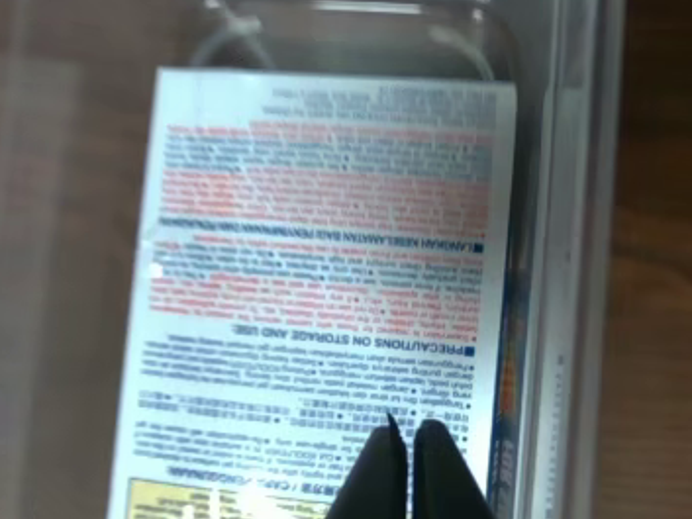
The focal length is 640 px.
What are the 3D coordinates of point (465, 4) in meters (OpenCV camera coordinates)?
(0.038, -0.081, 0.197)

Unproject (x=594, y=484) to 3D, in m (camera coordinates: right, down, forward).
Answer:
(0.075, 0.068, 0.186)

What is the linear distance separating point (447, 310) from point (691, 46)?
0.12 m

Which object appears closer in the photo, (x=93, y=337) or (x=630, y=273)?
(x=630, y=273)

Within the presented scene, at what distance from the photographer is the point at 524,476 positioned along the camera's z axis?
190 mm

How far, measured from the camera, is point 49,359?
0.725 feet

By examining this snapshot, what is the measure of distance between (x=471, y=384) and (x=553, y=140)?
0.08 meters

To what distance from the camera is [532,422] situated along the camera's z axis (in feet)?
0.62

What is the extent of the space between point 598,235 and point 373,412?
0.09m

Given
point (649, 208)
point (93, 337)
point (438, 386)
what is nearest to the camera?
point (438, 386)

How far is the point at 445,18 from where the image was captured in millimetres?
199

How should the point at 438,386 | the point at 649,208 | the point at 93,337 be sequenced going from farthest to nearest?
1. the point at 93,337
2. the point at 649,208
3. the point at 438,386

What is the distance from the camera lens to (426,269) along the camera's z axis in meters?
0.17

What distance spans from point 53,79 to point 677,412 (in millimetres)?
229

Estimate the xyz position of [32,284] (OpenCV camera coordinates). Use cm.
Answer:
(-10.4, 0.8, 22.3)

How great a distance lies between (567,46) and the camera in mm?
192

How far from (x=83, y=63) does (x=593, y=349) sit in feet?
0.63

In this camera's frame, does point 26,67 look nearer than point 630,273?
No

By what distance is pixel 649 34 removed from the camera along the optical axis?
0.19 metres

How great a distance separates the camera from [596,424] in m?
0.19

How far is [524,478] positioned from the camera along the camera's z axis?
7.50 inches

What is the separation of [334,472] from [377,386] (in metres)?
0.03

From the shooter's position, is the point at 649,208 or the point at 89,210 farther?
the point at 89,210
